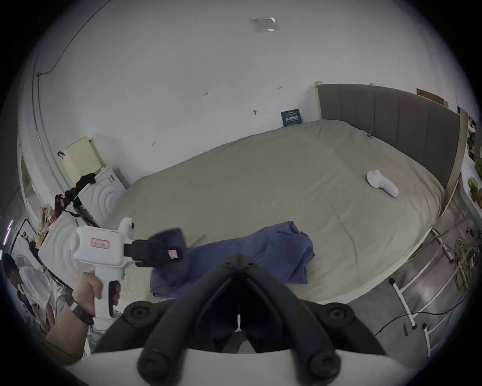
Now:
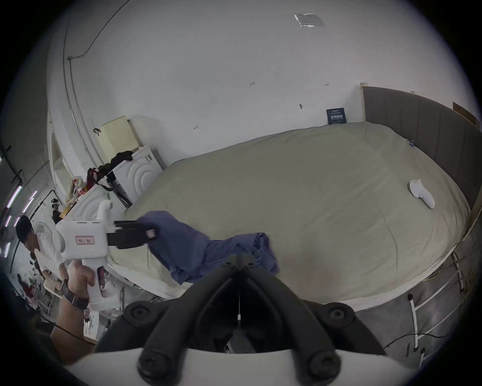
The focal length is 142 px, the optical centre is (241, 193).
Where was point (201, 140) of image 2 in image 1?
[161, 155]
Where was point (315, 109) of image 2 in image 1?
[269, 113]
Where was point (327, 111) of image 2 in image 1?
[282, 113]
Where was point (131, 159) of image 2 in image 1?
[94, 182]
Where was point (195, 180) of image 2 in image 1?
[154, 199]
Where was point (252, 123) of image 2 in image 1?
[208, 134]
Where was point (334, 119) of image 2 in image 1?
[289, 121]
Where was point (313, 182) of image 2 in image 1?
[263, 189]
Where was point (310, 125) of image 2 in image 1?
[266, 130]
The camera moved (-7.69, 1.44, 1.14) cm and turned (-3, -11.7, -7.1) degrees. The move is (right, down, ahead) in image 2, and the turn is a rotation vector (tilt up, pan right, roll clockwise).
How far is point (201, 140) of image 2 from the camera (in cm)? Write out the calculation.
Same point in image 1: (161, 155)
Lens distortion: too large to triangulate
Depth by eye ≈ 132.5 cm
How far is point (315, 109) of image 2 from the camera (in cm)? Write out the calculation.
Same point in image 1: (269, 113)
Lens distortion: too large to triangulate
Depth by eye ≈ 95.6 cm
